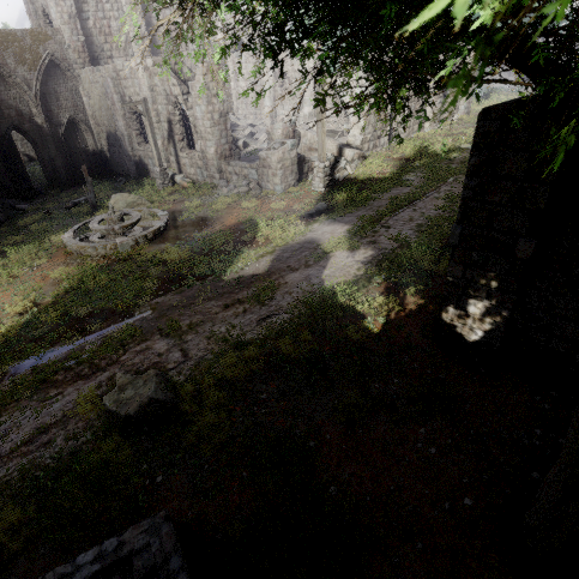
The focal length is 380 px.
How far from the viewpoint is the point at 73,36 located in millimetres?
26748

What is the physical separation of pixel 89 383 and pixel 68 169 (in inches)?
1050

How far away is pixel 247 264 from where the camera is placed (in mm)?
12360

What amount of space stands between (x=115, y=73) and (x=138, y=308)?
2099 cm

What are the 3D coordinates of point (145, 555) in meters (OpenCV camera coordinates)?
(-1.78, 3.30, 4.55)

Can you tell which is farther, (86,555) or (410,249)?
(410,249)

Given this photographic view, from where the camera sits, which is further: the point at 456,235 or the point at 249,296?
the point at 249,296

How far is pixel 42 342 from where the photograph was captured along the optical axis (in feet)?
31.3

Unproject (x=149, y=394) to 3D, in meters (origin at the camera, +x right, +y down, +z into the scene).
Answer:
(-2.77, 2.09, 7.37)

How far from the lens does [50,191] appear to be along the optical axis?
27358mm

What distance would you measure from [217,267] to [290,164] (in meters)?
8.20

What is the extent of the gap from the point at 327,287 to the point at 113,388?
5.52 meters

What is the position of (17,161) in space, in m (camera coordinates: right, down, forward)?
(-18.86, -8.86, 25.87)

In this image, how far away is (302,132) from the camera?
77.0 feet

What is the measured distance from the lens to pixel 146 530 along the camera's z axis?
4774 millimetres

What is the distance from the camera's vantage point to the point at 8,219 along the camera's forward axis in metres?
21.5

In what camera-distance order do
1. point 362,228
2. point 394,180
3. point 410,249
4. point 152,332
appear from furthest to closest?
point 394,180, point 362,228, point 410,249, point 152,332

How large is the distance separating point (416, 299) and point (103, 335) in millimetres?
8197

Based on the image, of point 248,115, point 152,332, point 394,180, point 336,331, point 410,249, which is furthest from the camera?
point 248,115

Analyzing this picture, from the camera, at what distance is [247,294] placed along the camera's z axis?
10842mm

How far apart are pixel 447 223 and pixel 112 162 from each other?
26.9 m

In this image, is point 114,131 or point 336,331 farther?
point 114,131

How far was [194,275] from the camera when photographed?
12.2 metres
